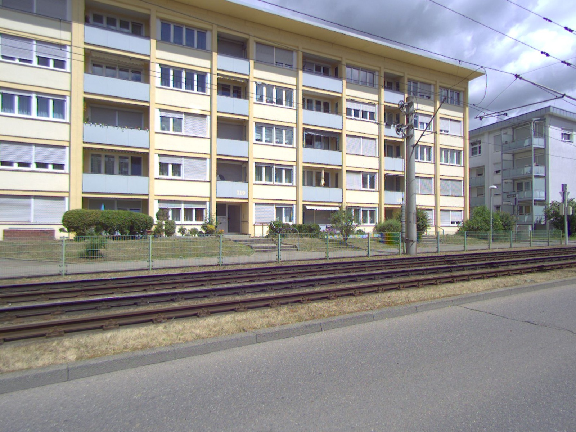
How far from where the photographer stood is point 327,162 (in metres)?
26.3

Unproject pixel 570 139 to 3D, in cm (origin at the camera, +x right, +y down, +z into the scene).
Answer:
(3283, -855, 4333)

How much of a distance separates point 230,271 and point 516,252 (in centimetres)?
1506

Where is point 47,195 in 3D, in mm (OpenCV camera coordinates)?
(-12749, -1043, 18095)

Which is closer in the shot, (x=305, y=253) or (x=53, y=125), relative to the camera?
(x=305, y=253)

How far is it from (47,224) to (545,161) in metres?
48.3

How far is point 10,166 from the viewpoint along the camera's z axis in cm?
1724

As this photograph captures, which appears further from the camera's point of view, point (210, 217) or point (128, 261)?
point (210, 217)

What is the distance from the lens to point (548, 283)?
28.3ft

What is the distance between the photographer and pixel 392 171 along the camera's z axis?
96.6 ft

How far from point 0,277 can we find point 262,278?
7182 mm

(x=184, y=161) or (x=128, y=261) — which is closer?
(x=128, y=261)

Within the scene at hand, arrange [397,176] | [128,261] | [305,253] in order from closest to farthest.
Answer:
[128,261] < [305,253] < [397,176]

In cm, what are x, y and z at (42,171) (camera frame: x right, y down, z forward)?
(-1289, -227, 1791)

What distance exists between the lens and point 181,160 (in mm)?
21485

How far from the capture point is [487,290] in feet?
24.0

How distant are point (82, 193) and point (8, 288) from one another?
12.4 m

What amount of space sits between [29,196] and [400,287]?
18.7 meters

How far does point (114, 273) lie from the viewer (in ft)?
34.5

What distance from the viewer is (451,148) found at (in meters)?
33.2

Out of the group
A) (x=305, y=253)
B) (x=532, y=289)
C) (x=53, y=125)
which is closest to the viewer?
(x=532, y=289)

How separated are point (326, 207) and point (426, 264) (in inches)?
552

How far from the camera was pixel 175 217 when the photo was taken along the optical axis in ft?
71.0
